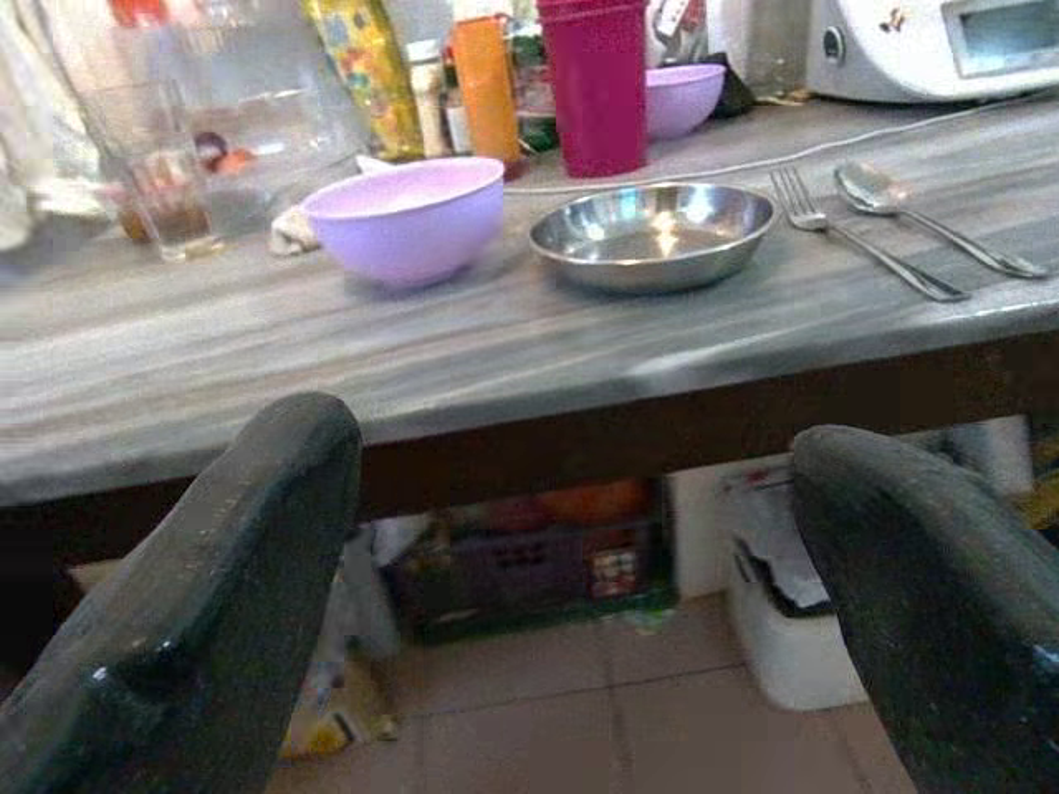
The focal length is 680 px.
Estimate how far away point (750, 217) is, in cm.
43.6
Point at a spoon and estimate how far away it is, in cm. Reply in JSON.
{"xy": [872, 194], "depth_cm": 46.1}
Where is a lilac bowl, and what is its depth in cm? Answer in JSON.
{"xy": [402, 227], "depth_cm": 41.6}
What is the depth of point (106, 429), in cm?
35.9
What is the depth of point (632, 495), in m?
1.018
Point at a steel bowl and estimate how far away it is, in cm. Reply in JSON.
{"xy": [659, 239], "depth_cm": 46.0}
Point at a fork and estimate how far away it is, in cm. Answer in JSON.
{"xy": [806, 219], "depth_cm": 46.0}
